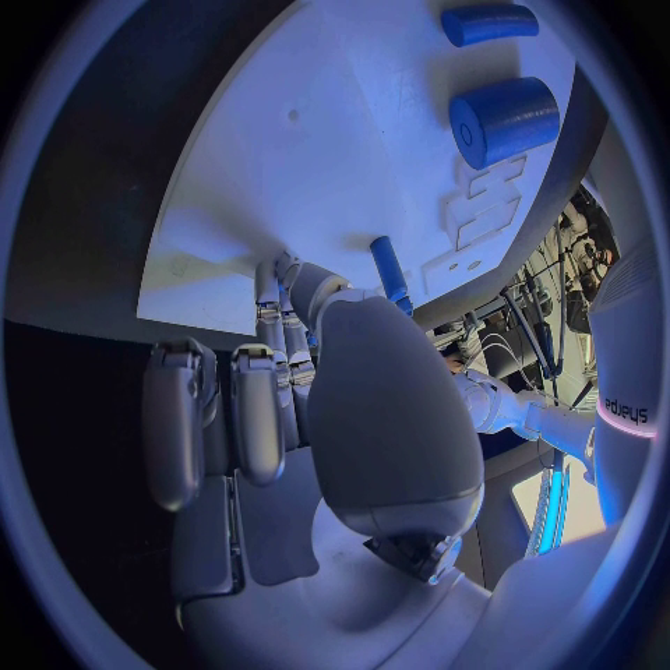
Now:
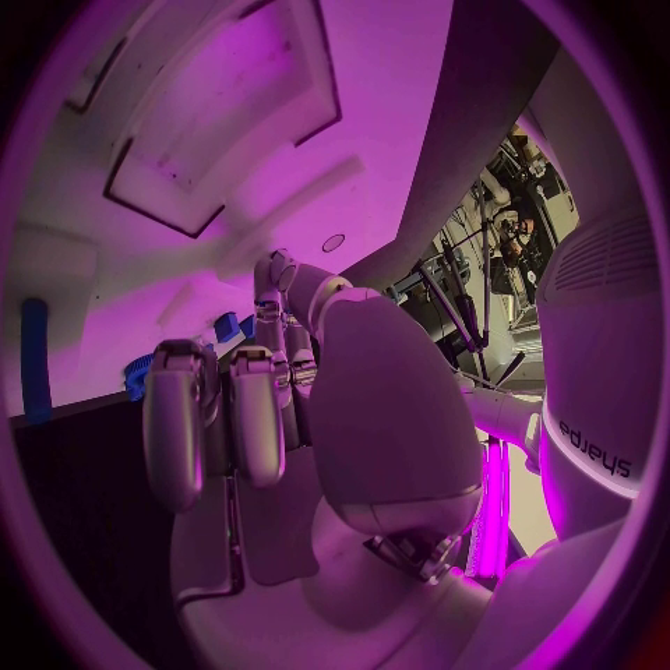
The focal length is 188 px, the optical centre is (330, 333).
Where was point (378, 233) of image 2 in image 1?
[491, 262]
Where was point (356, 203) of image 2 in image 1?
[490, 245]
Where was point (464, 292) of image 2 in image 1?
[542, 320]
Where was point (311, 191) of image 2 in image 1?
[479, 239]
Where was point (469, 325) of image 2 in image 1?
[546, 352]
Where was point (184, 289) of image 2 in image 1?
[406, 273]
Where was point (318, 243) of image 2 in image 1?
[467, 264]
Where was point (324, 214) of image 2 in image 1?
[478, 250]
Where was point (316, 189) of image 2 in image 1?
[481, 238]
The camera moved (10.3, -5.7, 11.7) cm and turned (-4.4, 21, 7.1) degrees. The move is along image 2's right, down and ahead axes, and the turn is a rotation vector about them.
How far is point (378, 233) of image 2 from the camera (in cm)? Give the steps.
Same point in image 1: (491, 262)
Lens distortion: too large to triangulate
Depth: about 20.2 cm
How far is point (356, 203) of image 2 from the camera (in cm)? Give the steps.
Same point in image 1: (490, 245)
Lens distortion: too large to triangulate
Depth: about 12.5 cm
